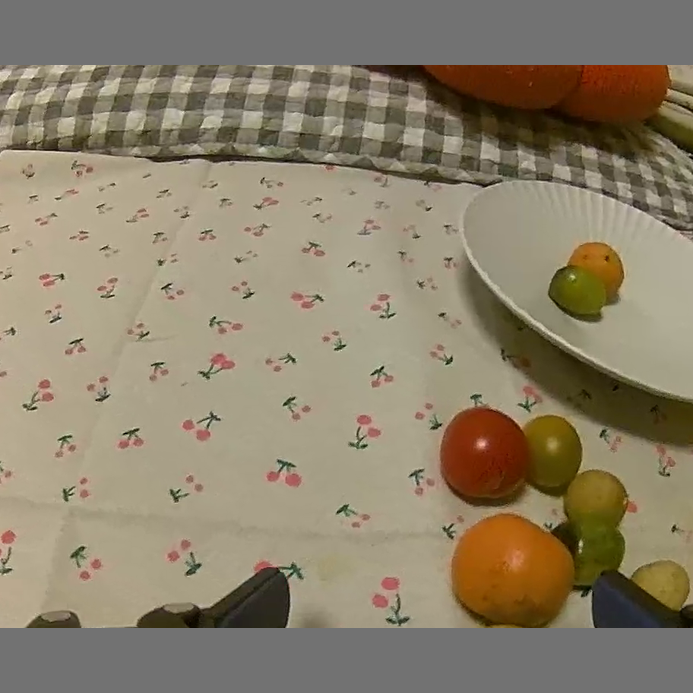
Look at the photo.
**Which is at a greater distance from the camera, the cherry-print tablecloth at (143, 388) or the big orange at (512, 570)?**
the cherry-print tablecloth

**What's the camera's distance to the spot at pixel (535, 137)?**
approximately 0.437 m

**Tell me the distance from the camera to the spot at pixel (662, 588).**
approximately 0.176 m

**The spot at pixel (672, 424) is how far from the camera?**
approximately 0.266 m

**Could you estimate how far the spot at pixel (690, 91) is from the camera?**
approximately 0.549 m

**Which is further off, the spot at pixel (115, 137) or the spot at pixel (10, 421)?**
the spot at pixel (115, 137)

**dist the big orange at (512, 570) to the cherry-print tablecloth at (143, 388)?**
approximately 0.174 m

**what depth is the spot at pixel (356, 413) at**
approximately 0.250 m

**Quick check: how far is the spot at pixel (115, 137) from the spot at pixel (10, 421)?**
approximately 0.261 m

